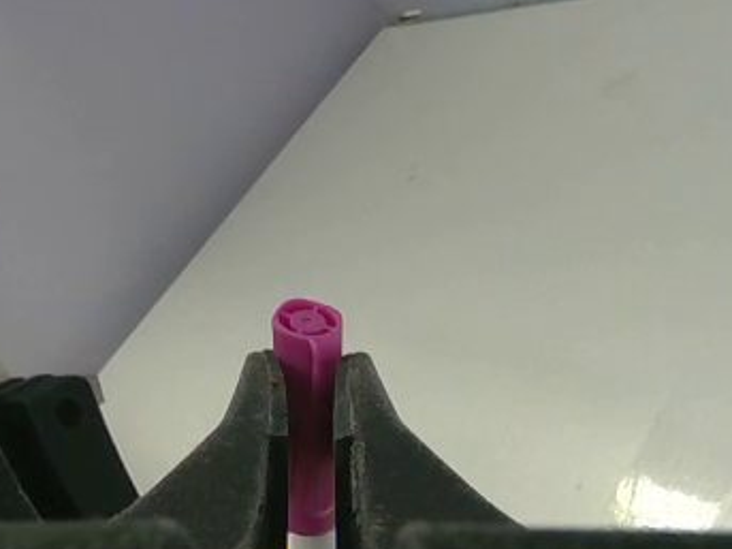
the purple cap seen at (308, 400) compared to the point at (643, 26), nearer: the purple cap seen at (308, 400)
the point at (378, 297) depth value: 61.4 centimetres
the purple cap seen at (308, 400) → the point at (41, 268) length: 72.2 centimetres
